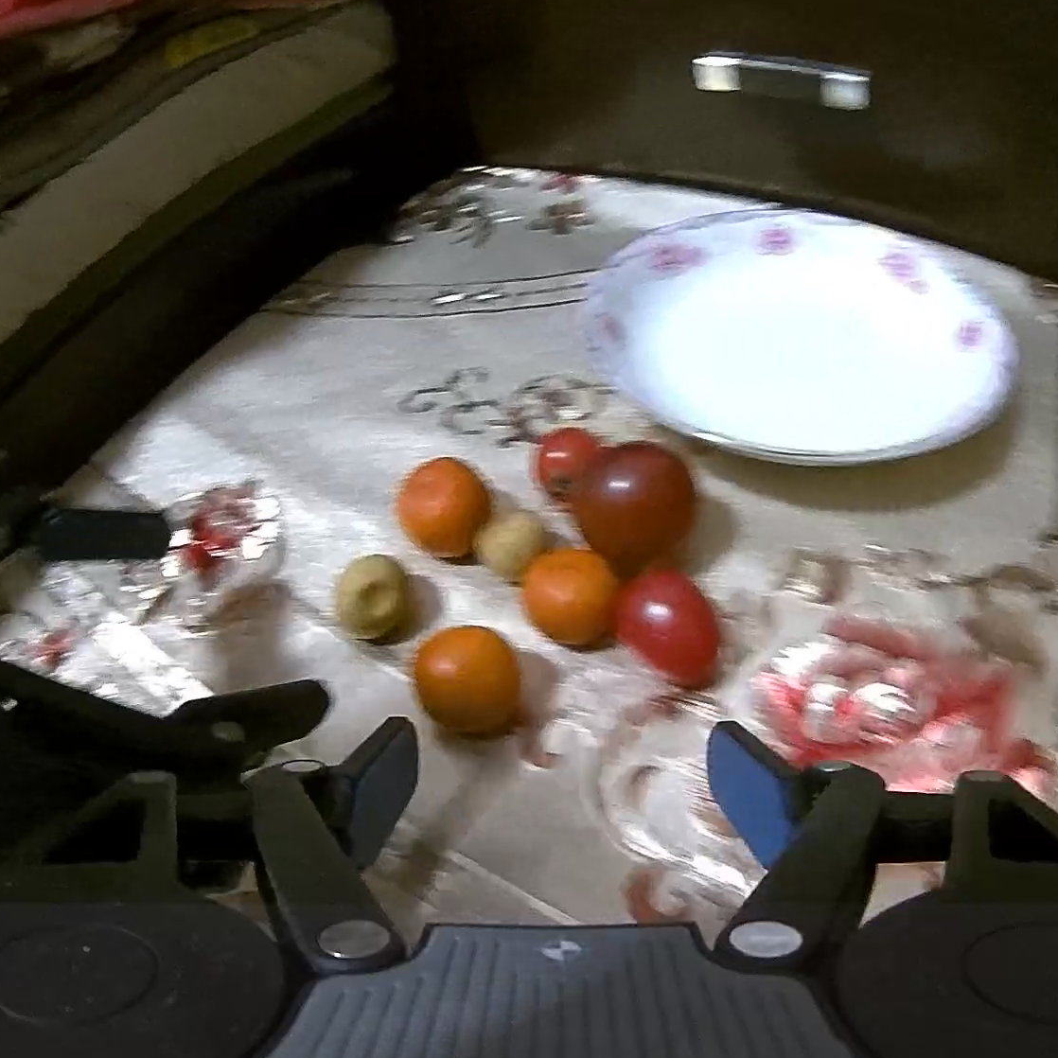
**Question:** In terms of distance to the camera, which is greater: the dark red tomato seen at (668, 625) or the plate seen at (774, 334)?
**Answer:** plate

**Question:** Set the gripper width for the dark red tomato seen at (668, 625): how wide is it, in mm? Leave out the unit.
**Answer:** 35

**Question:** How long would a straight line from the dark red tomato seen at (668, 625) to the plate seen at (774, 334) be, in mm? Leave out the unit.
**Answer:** 166

